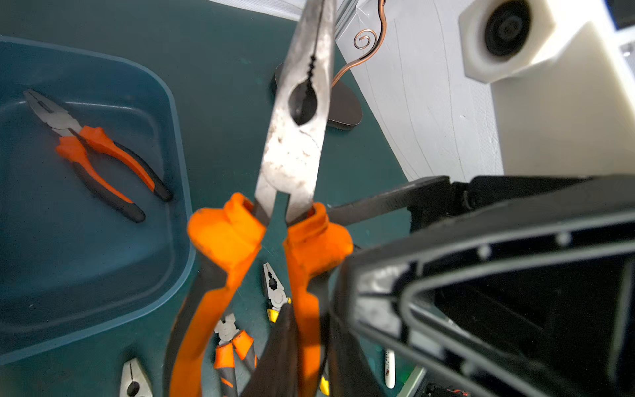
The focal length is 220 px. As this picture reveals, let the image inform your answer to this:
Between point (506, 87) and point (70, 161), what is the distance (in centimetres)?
35.6

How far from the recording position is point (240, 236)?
0.073m

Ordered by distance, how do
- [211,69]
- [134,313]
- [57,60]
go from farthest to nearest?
[211,69] > [57,60] > [134,313]

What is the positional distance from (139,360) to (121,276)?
0.253ft

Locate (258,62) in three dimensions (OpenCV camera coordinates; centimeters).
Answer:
(-10.8, -23.7, 43.5)

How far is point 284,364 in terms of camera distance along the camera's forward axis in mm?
63

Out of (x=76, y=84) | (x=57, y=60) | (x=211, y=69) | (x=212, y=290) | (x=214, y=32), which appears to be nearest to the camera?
(x=212, y=290)

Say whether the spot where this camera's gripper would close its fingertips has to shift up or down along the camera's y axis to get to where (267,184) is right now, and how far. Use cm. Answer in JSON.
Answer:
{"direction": "up", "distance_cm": 5.3}

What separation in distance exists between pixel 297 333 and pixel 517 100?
11.8 centimetres

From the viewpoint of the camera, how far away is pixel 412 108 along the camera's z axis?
1.814 feet

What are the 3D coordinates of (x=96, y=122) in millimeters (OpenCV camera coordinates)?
(-252, -75, 257)

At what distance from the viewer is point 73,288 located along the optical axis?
0.671 ft

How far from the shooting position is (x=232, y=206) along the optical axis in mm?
74

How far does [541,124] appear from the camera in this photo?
0.084 meters

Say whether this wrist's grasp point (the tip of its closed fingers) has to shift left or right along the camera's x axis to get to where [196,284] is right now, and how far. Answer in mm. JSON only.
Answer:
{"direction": "left", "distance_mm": 39}

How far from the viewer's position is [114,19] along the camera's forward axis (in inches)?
12.43

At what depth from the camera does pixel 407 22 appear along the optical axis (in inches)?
20.07

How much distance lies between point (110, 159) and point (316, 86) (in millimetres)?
294

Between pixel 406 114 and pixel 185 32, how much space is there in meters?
0.495

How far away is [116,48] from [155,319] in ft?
1.093

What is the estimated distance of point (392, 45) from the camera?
54.8cm

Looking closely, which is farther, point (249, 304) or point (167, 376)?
point (249, 304)

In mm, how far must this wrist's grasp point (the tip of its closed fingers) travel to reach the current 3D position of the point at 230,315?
201

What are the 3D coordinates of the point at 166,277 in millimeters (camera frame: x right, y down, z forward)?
(-160, 86, 242)

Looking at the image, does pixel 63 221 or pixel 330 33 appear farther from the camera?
pixel 63 221

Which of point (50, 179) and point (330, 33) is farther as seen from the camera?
point (50, 179)

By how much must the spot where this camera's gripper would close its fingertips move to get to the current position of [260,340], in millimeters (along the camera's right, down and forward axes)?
(-66, 119, 176)
